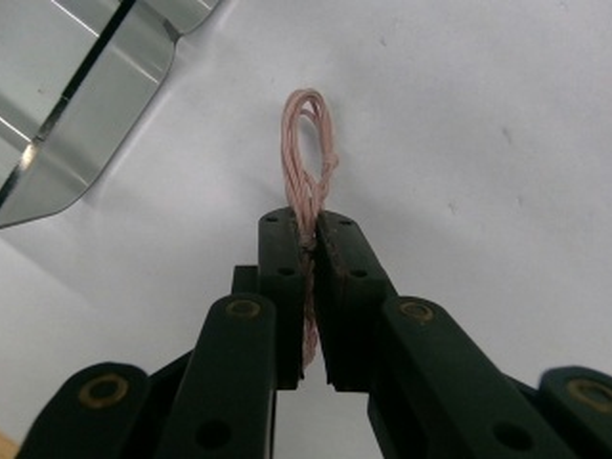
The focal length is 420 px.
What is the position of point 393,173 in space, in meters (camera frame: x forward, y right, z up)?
(0.130, 0.026, 0.017)

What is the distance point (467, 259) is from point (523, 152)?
0.036 meters

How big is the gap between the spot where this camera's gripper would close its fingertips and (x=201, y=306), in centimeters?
4.3

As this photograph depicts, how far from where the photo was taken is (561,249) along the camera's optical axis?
0.451ft

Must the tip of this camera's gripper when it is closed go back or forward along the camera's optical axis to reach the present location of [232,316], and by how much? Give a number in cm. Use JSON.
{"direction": "back", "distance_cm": 4.4}

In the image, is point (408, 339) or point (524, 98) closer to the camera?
point (408, 339)

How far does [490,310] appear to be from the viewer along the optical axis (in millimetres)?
139

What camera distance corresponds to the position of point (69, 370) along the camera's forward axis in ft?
0.435

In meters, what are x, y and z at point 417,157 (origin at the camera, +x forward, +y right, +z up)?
(0.130, 0.034, 0.022)

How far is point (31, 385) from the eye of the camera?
0.434 ft

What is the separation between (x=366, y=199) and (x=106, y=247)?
0.083 m

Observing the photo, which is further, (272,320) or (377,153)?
(377,153)

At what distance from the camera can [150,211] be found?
12.6cm

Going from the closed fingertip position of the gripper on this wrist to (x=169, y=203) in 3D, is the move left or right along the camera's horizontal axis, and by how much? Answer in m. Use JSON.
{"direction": "left", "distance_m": 0.042}

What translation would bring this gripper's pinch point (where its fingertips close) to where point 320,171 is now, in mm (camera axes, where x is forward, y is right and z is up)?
(14, 5, 24)

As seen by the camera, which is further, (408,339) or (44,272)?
(44,272)

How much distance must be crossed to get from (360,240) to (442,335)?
3.0 cm

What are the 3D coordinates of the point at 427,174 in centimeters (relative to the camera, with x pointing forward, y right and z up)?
(13.1, 3.7, 1.7)

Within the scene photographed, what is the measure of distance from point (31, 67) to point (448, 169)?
5.09 inches

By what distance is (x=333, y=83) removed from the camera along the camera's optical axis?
125mm

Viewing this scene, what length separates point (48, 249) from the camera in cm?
12.6

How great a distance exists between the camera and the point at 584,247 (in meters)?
0.138

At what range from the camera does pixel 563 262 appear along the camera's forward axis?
13.8cm

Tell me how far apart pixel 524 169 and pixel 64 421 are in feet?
0.442

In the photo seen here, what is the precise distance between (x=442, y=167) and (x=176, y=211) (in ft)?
0.272
